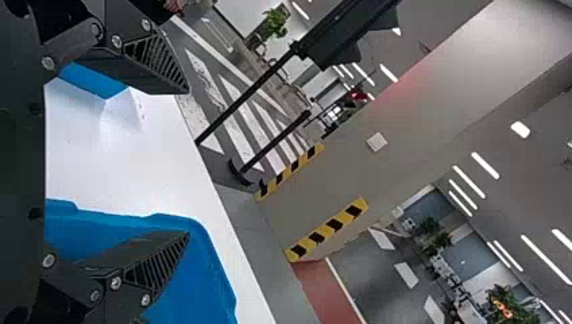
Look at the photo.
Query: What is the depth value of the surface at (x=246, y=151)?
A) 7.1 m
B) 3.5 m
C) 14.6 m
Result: B)
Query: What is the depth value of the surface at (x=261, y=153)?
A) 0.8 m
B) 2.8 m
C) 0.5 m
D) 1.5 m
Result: B)
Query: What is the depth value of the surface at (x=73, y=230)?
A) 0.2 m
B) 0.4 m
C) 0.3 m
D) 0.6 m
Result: C)
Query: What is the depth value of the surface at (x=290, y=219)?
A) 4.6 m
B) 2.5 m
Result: B)
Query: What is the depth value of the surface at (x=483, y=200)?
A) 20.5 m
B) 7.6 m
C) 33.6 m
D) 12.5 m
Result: B)
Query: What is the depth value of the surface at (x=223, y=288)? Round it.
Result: 0.4 m.
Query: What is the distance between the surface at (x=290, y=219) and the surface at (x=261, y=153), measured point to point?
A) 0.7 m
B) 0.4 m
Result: A)
